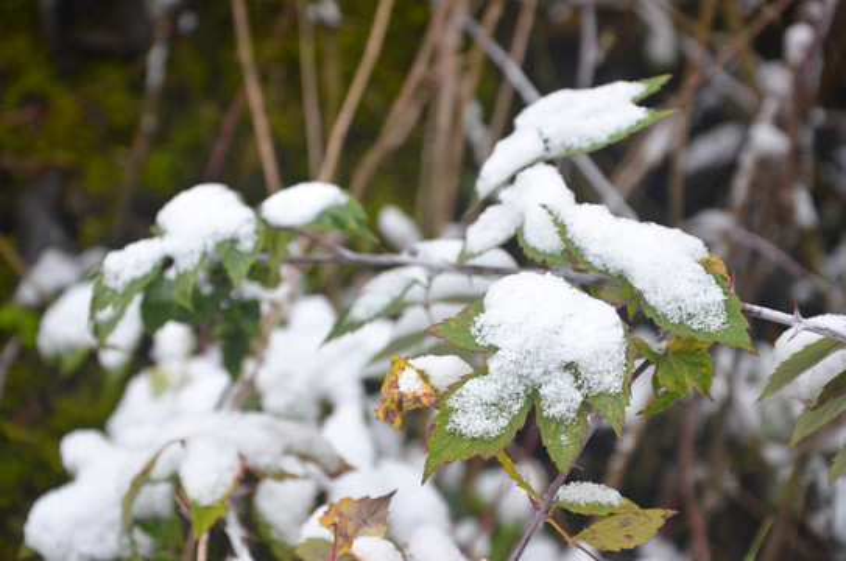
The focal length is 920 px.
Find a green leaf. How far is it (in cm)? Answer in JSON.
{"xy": [465, 444], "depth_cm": 25.5}
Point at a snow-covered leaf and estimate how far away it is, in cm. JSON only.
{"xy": [569, 128], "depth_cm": 34.5}
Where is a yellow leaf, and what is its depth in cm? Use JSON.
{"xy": [625, 529], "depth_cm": 27.7}
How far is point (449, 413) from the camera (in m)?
0.260
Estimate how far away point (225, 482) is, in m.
0.349
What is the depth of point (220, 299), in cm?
38.7
